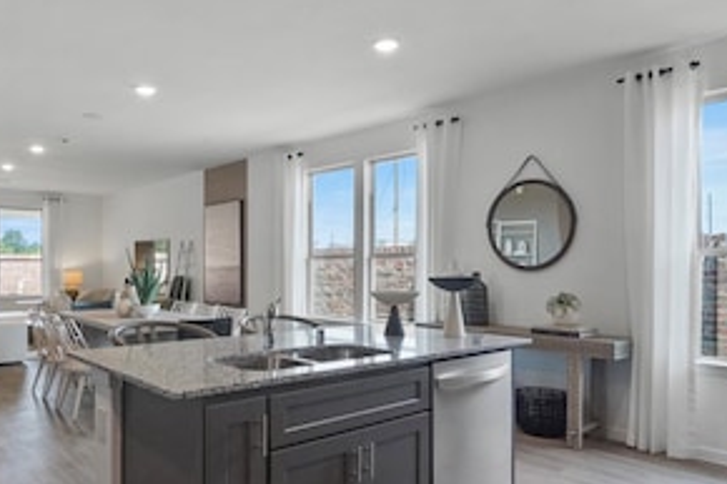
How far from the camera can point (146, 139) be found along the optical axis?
6.25 m

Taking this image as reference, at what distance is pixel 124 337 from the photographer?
331 cm

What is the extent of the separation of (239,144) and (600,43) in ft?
12.7

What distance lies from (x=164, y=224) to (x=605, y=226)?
669 cm

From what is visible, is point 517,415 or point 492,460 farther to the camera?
point 517,415

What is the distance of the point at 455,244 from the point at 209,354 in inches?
129

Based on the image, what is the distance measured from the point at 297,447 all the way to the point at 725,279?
3.25m

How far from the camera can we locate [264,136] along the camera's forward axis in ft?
20.9

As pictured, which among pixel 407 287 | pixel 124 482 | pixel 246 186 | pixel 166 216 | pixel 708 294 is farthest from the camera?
pixel 166 216

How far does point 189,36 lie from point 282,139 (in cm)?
295

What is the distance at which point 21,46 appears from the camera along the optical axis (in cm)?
357

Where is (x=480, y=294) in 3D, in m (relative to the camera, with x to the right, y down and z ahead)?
(0.87, 0.44, 4.96)

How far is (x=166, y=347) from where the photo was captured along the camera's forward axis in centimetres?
239

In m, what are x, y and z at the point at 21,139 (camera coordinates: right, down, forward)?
(-3.64, -1.07, 6.04)

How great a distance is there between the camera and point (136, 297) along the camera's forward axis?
23.9 feet

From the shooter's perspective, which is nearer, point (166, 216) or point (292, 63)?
point (292, 63)

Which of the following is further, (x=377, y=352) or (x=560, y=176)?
(x=560, y=176)

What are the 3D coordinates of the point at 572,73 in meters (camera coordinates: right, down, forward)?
(1.41, -1.16, 4.63)

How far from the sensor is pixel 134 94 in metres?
4.66

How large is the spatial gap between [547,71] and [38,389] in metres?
5.11

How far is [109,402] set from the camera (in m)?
2.04

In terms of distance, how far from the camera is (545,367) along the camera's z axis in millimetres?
4709

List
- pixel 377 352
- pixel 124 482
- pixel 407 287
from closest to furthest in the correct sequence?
1. pixel 124 482
2. pixel 377 352
3. pixel 407 287
